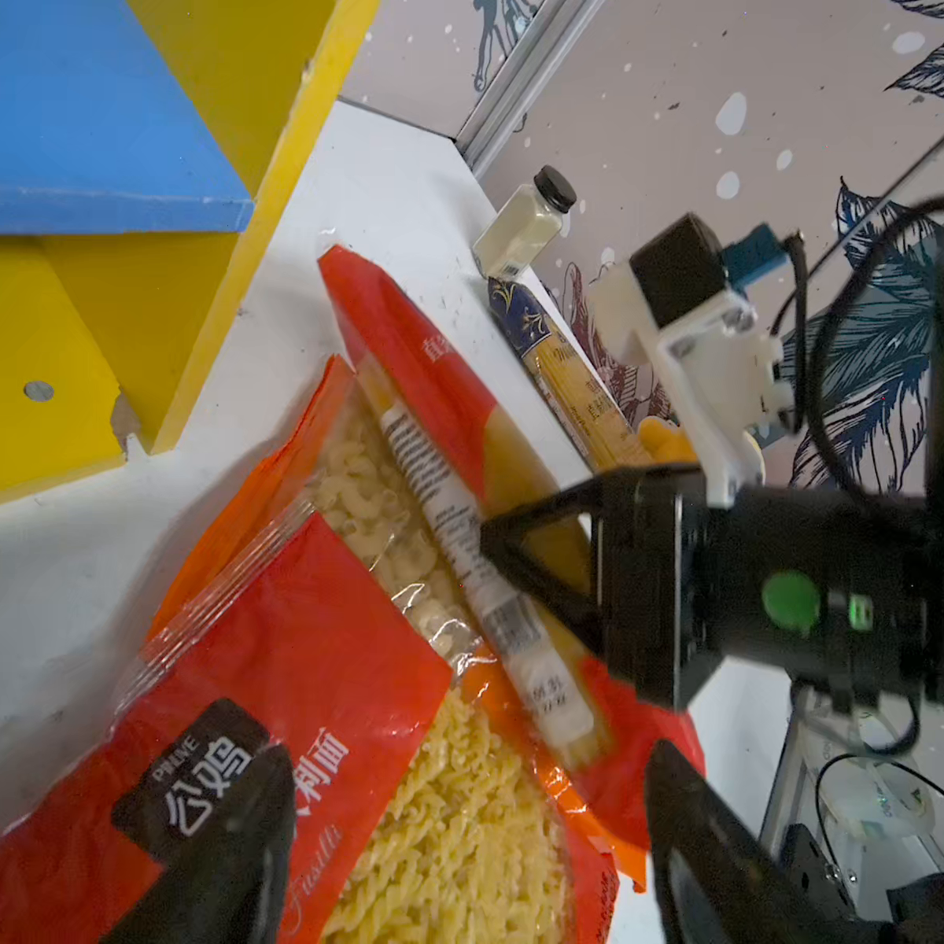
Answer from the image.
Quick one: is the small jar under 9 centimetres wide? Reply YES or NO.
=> YES.
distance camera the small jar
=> 48.9 centimetres.
